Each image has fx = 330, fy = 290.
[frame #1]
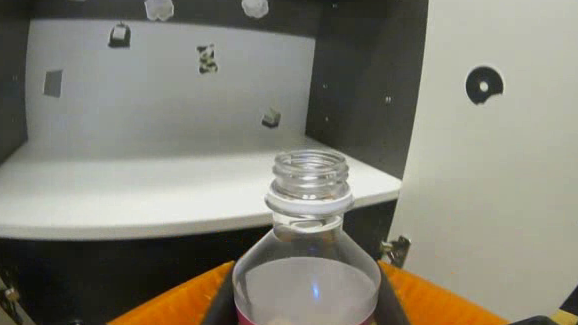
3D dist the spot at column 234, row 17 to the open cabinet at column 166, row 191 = 337mm
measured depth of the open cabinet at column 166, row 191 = 303mm
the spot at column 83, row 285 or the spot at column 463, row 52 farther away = the spot at column 83, row 285
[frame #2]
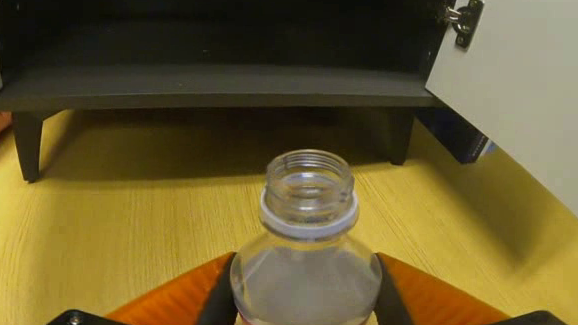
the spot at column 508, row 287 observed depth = 248mm
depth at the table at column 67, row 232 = 248mm
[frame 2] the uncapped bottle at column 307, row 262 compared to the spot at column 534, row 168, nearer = the uncapped bottle at column 307, row 262
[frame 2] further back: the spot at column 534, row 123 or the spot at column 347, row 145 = the spot at column 347, row 145
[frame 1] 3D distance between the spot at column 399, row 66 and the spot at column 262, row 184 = 232mm
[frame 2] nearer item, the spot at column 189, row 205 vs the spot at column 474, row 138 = the spot at column 189, row 205
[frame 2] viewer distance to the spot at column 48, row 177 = 292mm
